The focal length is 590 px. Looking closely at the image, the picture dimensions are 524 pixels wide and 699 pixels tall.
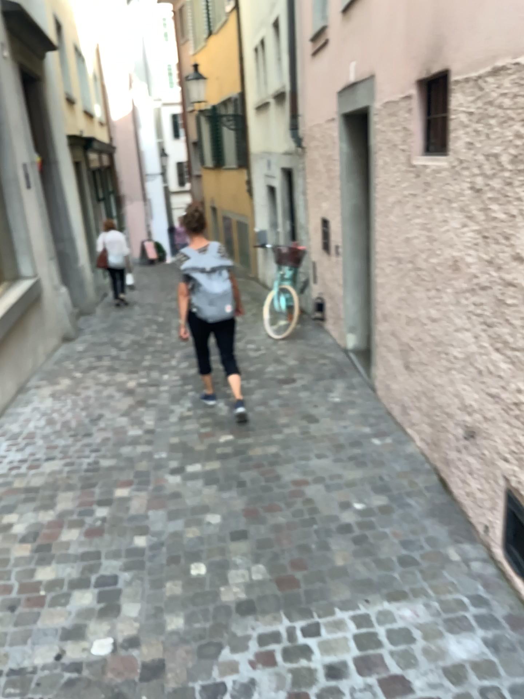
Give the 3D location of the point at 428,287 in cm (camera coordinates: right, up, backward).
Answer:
(83, 27, -294)

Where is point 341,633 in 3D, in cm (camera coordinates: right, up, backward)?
(29, -104, -211)

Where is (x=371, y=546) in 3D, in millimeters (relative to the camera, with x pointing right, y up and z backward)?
(484, -895, -2596)

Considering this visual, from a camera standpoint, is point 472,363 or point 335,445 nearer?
point 472,363

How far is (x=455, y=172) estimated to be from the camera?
96.7 inches

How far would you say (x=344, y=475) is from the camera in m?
3.28

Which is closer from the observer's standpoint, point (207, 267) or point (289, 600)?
point (289, 600)

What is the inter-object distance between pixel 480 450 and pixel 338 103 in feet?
9.56

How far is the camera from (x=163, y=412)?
4586mm

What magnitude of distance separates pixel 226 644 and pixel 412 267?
2.07m

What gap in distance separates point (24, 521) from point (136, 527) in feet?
1.93

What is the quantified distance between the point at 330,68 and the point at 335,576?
373cm

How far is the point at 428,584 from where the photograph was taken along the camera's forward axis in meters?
2.32

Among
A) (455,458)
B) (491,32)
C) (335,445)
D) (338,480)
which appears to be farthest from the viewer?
(335,445)

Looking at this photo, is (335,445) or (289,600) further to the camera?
(335,445)

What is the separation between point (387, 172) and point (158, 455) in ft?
7.34

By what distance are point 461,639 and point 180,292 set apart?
2.85m

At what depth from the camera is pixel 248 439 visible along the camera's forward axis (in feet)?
12.9

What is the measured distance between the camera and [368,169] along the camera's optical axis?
411 cm

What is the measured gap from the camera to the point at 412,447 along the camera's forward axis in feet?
11.4

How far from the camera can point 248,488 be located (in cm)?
325

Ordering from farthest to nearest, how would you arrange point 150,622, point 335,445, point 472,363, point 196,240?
1. point 196,240
2. point 335,445
3. point 472,363
4. point 150,622

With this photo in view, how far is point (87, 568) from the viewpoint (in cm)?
261
